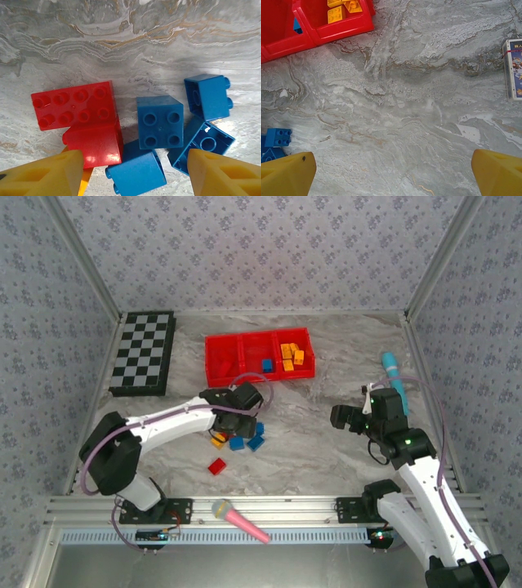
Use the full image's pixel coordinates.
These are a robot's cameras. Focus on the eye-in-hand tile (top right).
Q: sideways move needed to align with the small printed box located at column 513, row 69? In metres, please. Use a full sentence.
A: I need to move sideways to line up with the small printed box located at column 513, row 69, and the move is 0.165 metres to the right.
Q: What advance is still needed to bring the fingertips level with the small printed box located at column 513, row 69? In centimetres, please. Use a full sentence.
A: The fingertips would come level with the small printed box located at column 513, row 69 after a forward move of 14.0 centimetres.
